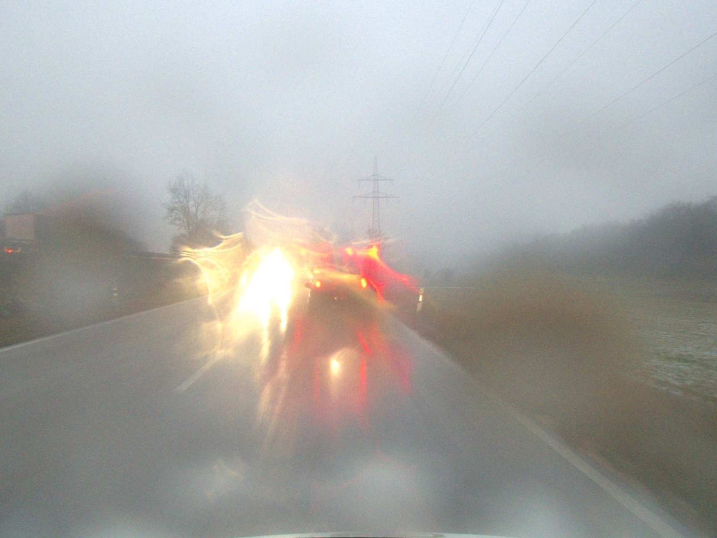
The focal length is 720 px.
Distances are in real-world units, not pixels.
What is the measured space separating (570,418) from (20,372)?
767 cm

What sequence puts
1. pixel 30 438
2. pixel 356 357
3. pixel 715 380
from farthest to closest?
1. pixel 715 380
2. pixel 356 357
3. pixel 30 438

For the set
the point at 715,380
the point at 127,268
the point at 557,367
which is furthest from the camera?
the point at 715,380

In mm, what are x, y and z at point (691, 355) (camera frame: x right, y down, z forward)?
(17004, 4209, 37231)

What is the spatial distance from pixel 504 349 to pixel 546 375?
223 centimetres

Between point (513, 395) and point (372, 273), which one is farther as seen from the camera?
point (372, 273)

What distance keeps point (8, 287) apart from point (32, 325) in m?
22.3

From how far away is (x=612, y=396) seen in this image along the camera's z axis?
27.3 feet

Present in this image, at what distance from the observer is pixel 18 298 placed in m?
36.5

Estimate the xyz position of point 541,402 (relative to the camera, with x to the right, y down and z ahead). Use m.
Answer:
(2.09, 1.45, 8.28)

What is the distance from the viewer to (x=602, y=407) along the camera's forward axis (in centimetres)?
783

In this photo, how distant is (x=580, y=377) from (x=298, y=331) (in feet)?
28.4

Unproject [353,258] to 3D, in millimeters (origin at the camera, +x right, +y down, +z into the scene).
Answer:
(-125, -248, 17402)

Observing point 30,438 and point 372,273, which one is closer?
point 30,438

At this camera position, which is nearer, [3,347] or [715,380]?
[3,347]

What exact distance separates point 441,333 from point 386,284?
1.79 m

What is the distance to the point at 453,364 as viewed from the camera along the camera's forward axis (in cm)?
1187

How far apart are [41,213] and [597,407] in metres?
64.0

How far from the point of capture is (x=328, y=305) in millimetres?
17339

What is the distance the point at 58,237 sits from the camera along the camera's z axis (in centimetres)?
6422

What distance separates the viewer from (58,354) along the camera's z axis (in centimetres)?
1218

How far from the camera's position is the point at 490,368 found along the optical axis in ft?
35.6

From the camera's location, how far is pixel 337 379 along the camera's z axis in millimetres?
17140
